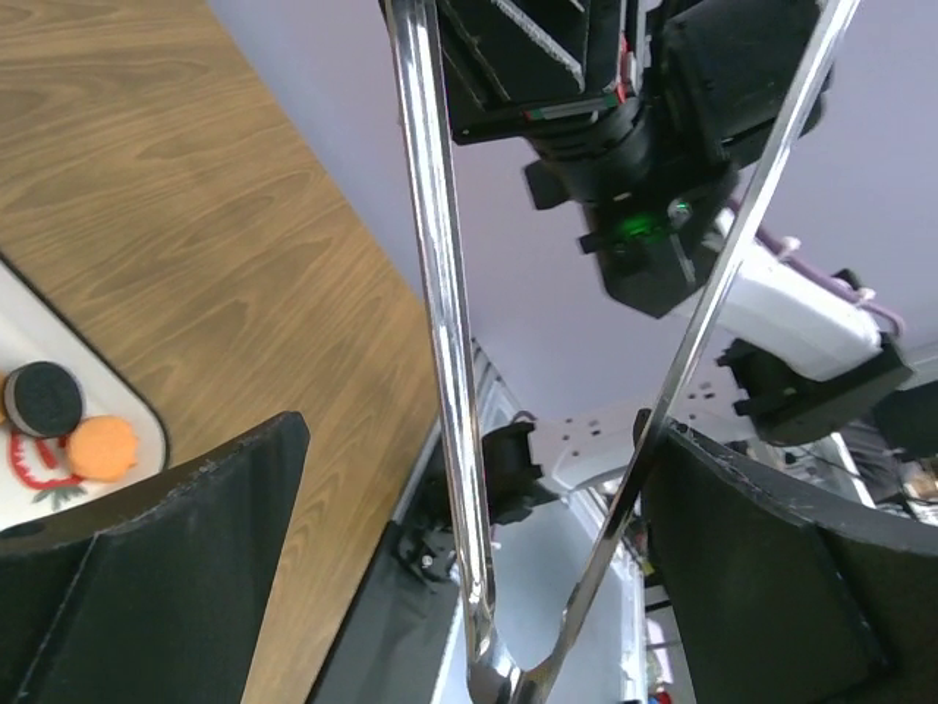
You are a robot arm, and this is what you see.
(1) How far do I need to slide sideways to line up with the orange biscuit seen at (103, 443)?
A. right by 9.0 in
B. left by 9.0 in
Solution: B
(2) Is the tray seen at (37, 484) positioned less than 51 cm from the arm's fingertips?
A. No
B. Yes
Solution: B
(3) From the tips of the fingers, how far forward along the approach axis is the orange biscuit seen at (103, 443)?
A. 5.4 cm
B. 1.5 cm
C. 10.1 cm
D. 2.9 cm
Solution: C
